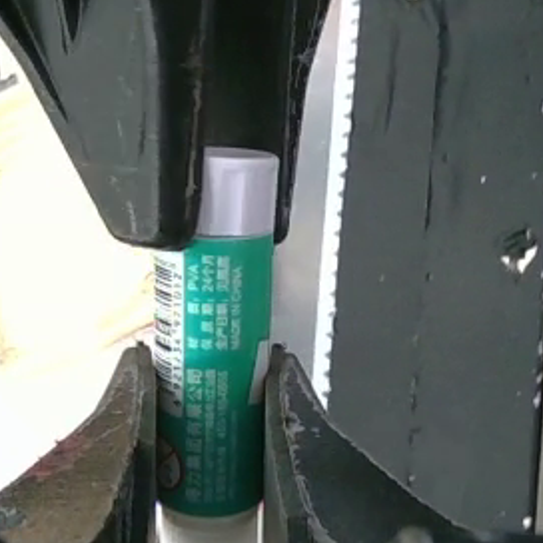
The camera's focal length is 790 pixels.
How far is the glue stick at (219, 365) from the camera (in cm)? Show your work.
True size ≈ 1.8 cm
Endpoints: (155, 363), (266, 368)
Size in the image = sqrt((266 - 155)^2 + (368 - 363)^2) = 111 px
Distance = focal length * true size / size in the image = 790 * 1.8 / 111 = 12.8 cm
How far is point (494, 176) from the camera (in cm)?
36.8
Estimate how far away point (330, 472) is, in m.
0.089
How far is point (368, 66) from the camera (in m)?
0.425
